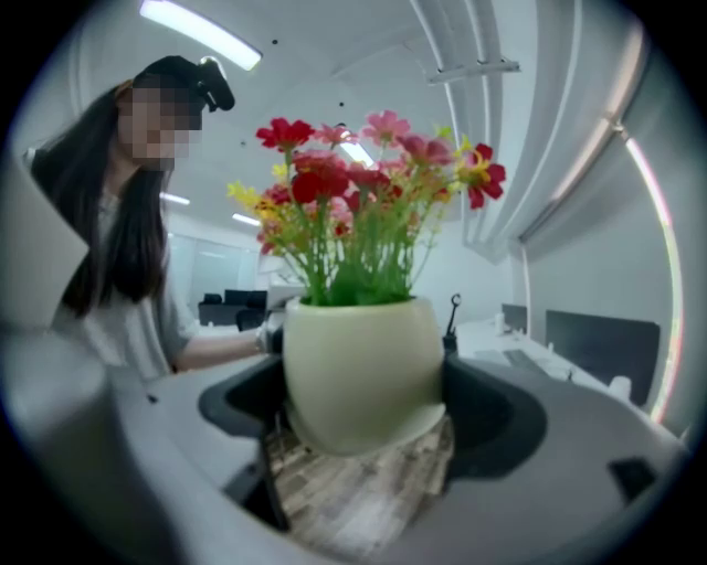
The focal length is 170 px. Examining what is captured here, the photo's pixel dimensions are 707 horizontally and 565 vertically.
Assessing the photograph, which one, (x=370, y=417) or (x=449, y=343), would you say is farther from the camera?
(x=449, y=343)

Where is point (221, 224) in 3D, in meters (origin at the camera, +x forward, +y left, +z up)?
(3.339, 3.274, 1.353)

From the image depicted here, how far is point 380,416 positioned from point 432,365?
3.6 centimetres

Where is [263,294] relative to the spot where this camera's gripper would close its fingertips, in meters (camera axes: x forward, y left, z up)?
(1.288, 0.821, -0.078)

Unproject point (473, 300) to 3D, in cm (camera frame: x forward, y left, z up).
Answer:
(231.1, -187.5, -33.5)

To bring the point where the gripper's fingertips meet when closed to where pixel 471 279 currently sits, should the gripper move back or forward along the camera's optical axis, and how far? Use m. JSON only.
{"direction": "forward", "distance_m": 2.297}

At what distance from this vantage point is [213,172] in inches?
88.87

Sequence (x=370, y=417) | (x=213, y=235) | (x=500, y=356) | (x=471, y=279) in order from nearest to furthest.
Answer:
(x=370, y=417) < (x=500, y=356) < (x=471, y=279) < (x=213, y=235)

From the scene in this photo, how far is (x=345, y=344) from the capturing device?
0.213 ft

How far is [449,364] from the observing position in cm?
7.8

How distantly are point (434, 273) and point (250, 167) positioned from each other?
12.691 feet

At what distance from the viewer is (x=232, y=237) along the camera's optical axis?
3495mm

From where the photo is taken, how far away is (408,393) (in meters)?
0.067

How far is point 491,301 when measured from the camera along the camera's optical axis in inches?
83.01

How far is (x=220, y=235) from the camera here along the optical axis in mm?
3269

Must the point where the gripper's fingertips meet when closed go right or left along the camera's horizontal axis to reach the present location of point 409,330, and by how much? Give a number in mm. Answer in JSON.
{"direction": "right", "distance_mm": 31}

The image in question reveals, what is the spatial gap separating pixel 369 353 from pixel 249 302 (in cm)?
151.9

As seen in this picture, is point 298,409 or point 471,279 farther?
point 471,279

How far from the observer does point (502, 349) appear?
0.798 metres

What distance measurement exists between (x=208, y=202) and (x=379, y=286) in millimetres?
4741

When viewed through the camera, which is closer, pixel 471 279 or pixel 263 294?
pixel 263 294

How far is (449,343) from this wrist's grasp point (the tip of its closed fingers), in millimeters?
2073

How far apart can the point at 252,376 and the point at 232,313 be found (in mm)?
2117

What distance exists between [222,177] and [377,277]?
3996 mm

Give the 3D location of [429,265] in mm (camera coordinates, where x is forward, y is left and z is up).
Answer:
(2959, -1386, 267)

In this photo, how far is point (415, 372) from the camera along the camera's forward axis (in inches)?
2.72

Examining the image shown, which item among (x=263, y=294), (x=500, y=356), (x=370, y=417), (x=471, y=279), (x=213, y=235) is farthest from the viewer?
(x=213, y=235)
